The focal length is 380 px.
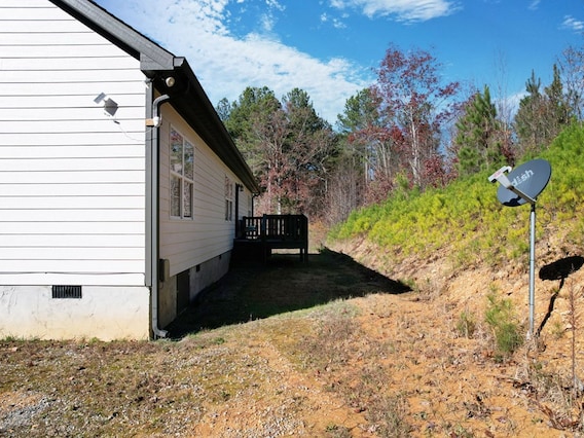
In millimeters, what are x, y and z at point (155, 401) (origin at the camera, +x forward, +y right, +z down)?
(3074, -1125, 1504)

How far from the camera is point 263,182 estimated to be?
3020cm

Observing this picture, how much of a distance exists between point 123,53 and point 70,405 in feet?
13.0

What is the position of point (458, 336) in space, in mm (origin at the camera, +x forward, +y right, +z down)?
(4509, 1940, 1379)

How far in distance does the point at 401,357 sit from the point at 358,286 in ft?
14.5

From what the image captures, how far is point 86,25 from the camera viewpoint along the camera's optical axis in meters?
4.67

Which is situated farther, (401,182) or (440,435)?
(401,182)

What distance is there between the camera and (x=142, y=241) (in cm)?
462

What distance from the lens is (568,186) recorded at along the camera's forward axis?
5870 millimetres

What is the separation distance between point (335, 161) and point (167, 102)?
1065 inches

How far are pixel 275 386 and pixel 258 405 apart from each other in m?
0.38

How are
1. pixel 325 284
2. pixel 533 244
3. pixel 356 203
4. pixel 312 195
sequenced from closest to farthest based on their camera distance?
pixel 533 244 → pixel 325 284 → pixel 356 203 → pixel 312 195

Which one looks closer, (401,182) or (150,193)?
(150,193)

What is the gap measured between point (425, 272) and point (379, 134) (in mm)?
11972

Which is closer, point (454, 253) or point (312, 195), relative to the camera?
point (454, 253)

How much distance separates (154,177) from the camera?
4.62 meters

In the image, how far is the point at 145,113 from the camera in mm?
4631

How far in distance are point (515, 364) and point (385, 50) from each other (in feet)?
56.9

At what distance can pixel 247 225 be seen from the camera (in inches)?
580

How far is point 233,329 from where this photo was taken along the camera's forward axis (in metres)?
5.22

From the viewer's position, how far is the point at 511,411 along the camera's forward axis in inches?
109

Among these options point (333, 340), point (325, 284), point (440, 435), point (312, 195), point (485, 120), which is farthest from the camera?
point (312, 195)

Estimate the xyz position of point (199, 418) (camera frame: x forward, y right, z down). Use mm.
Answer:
(2819, -695, 1504)
